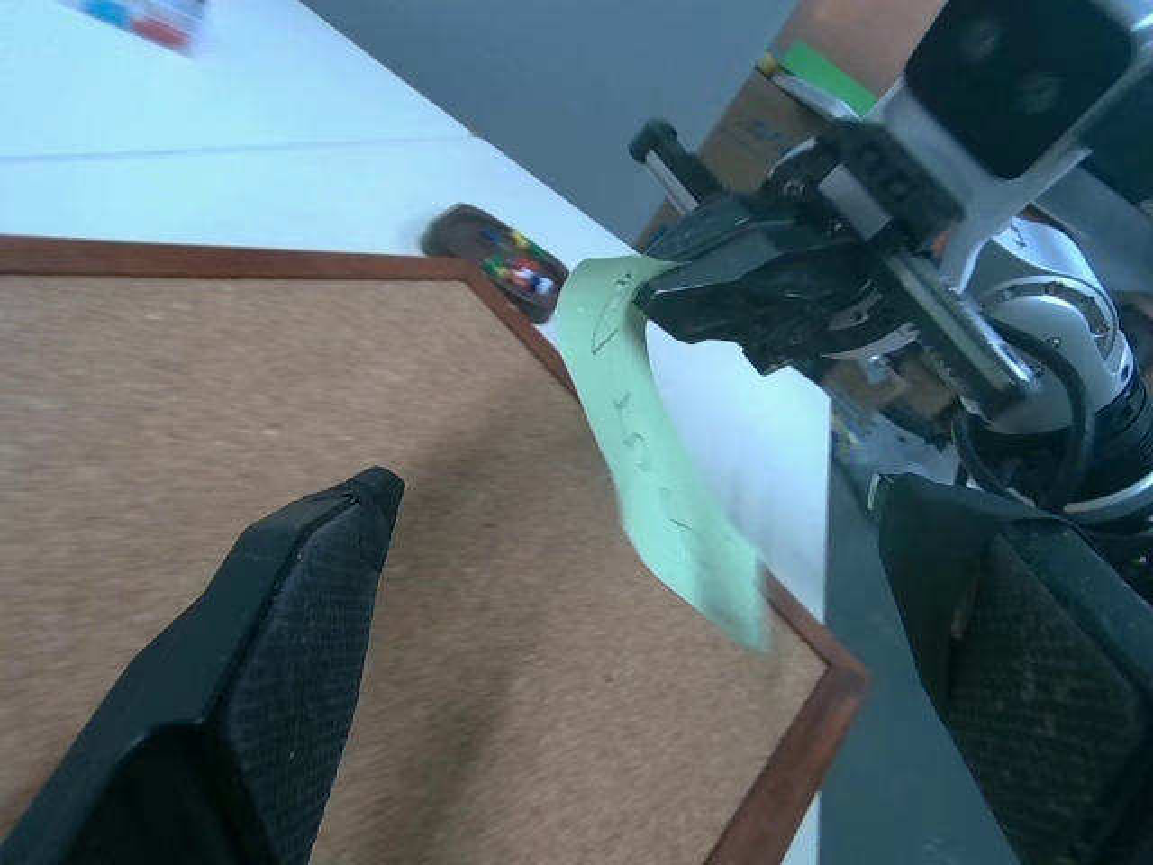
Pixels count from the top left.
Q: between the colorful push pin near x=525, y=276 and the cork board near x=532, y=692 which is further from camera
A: colorful push pin
